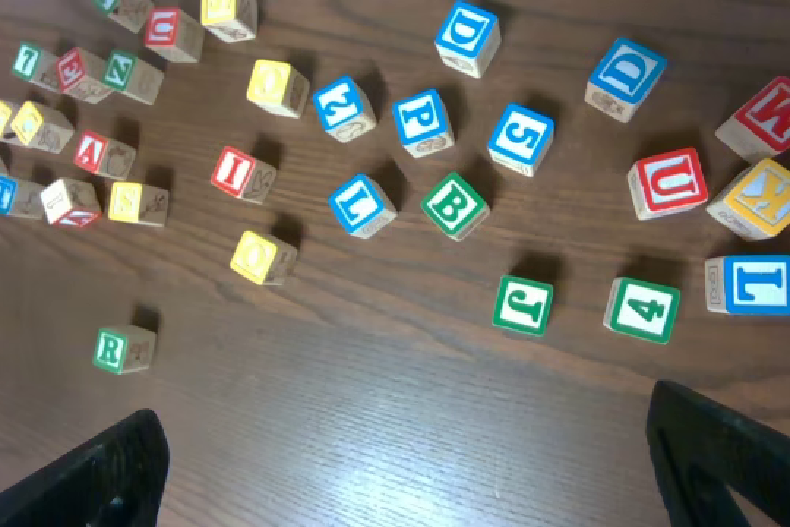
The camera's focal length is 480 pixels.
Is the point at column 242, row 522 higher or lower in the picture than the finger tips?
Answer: lower
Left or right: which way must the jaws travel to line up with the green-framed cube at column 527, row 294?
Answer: right
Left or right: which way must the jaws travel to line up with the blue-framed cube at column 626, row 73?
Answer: right
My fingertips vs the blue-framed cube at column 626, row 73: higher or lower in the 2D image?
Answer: lower
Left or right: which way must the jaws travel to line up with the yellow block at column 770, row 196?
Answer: right
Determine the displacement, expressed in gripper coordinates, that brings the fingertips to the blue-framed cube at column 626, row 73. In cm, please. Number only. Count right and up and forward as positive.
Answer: [13.1, 5.7, 21.2]
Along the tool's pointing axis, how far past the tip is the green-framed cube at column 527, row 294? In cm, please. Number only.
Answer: 17.0
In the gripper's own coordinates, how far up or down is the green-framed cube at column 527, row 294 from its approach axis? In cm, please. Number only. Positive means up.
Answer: -6.0
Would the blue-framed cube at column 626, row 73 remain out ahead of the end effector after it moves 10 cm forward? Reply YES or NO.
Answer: YES
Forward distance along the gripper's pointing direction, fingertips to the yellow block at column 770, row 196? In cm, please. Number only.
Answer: 16.2
